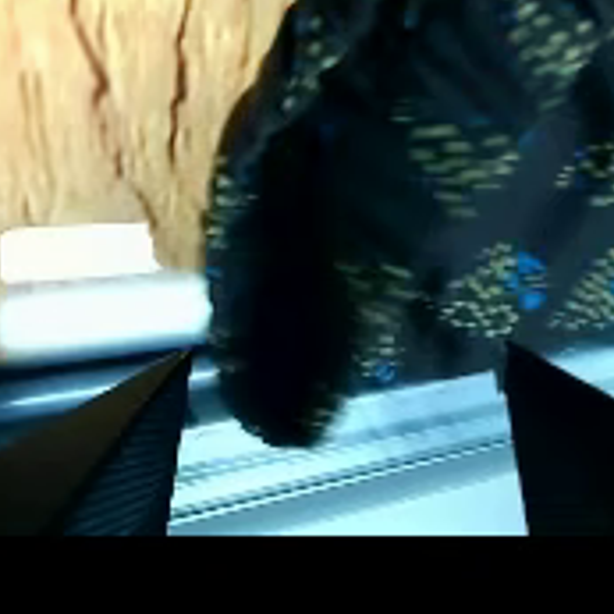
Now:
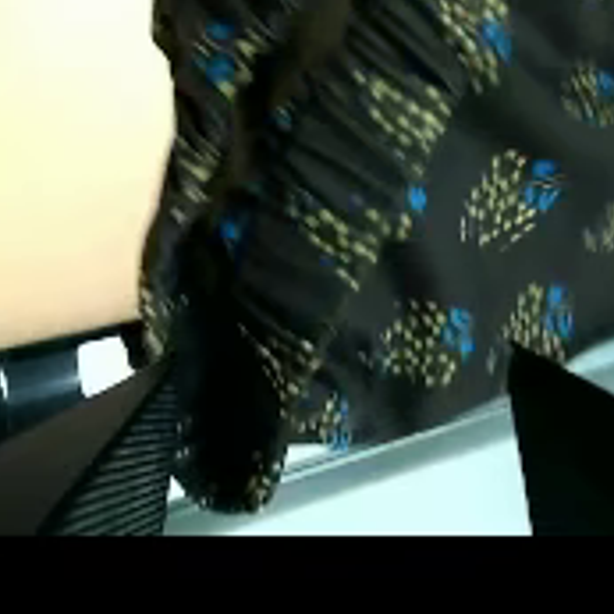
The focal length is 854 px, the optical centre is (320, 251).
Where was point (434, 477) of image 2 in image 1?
[423, 511]
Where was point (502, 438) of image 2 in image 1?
[493, 480]
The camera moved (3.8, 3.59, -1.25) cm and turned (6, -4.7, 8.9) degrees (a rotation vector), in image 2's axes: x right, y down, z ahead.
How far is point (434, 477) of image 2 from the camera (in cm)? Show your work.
Same point in image 1: (423, 511)
Lens distortion: small
Corrected for the turn = (423, 511) rotated by (-6, 4.7, -8.9) degrees = (549, 591)
Disparity in x = 549 - 434 = 115 px
Pixels from centre = 549 - 320 = 229 px
Depth = (focal length · move right - pixels from centre · move ahead) / disparity = (854 · 3.8 - 229 · (-1.25)) / 115 = (3245.2 - (-286.25)) / 115 = 3531.45 / 115 = 30.7 cm
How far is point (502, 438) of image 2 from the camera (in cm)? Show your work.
Same point in image 1: (493, 480)
Lens distortion: small
Corrected for the turn = (493, 480) rotated by (-6, 4.7, -8.9) degrees = (617, 548)
Disparity in x = 617 - 502 = 115 px
Pixels from centre = 617 - 320 = 297 px
Depth = (focal length · move right - pixels from centre · move ahead) / disparity = (854 · 3.8 - 297 · (-1.25)) / 115 = (3245.2 - (-371.25)) / 115 = 3616.45 / 115 = 31.4 cm
